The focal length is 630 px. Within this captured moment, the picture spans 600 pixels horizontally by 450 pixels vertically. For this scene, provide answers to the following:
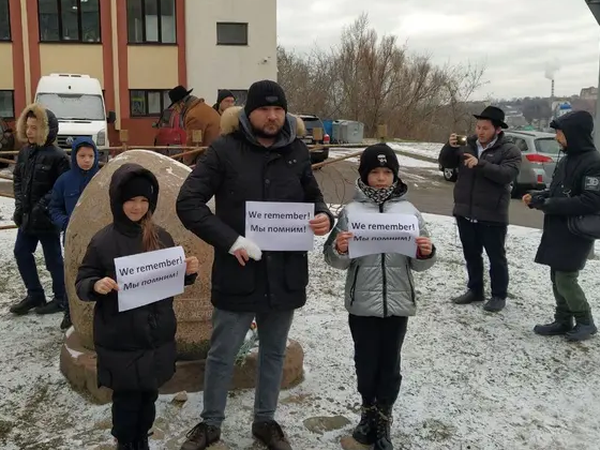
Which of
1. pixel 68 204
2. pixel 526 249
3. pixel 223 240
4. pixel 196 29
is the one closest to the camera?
pixel 223 240

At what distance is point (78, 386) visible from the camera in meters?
4.03

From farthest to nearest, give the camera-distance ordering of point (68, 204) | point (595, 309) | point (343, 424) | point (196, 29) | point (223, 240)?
point (196, 29) > point (595, 309) > point (68, 204) > point (343, 424) > point (223, 240)

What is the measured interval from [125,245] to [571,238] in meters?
3.64

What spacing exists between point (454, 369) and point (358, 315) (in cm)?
151

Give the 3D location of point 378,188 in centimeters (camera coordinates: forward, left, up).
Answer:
(342, -42, 20)

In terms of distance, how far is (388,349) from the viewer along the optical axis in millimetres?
3448

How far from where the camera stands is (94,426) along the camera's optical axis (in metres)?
3.57

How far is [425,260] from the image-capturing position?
338cm

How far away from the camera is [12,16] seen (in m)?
22.9

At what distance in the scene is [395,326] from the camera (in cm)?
342

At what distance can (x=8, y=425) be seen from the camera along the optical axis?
11.8 feet

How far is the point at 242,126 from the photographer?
316 centimetres

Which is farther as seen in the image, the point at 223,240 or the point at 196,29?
the point at 196,29

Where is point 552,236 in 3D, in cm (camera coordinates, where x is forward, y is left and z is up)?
(515, -204, -9)

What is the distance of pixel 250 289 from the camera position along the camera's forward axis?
315 cm

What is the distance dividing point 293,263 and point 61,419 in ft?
5.61

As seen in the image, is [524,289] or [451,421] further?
[524,289]

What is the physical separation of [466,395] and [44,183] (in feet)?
12.1

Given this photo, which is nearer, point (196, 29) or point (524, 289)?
point (524, 289)

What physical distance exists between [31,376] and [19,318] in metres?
1.36

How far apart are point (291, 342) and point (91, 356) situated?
1.34 meters

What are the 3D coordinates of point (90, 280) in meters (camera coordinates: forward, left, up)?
(2.83, 0.95, -0.25)
